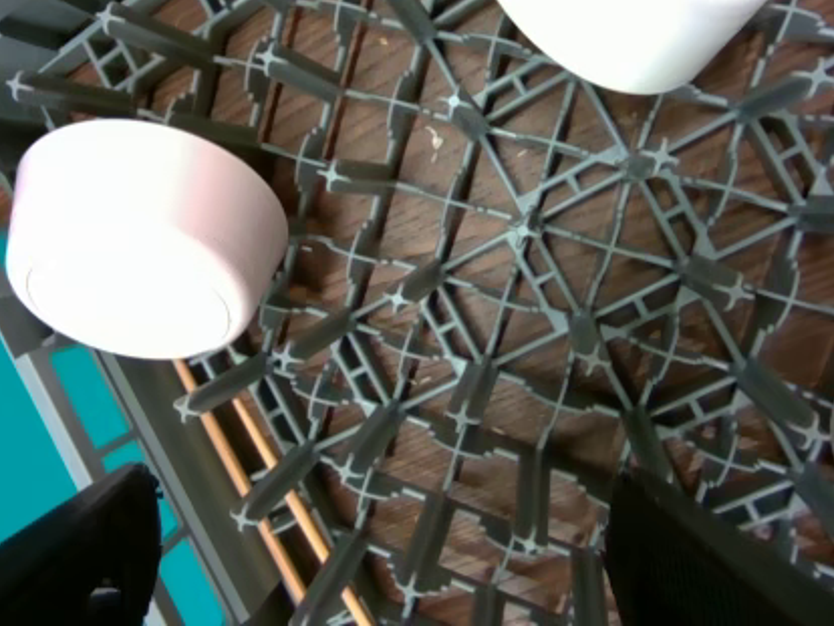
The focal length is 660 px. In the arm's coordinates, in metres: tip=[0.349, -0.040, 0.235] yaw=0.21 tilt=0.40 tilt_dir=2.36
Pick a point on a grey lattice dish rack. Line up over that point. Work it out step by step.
Grey lattice dish rack: at (504, 345)
Going straight down, the gripper lands at: (491, 288)
Offset right in the picture ≈ 0.007 m
Offset up in the picture ≈ -0.028 m
Picture right, in the arm's axes = (cos(yaw), sin(yaw)) = (cos(0.21), sin(0.21)) = (0.978, 0.208)
Picture up, in the arm's axes = (-sin(yaw), cos(yaw)) = (-0.208, 0.978)
Move = offset right * picture right + offset up * picture up = 0.007 * (0.978, 0.208) + (-0.028) * (-0.208, 0.978) = (0.013, -0.026) m
New position = tip + move = (0.349, -0.040) + (0.013, -0.026) = (0.362, -0.066) m
Length of the move = sqrt(0.013^2 + (-0.026)^2) = 0.029 m
Lined up already (within 0.02 m)? 0.029 >= 0.02, so no
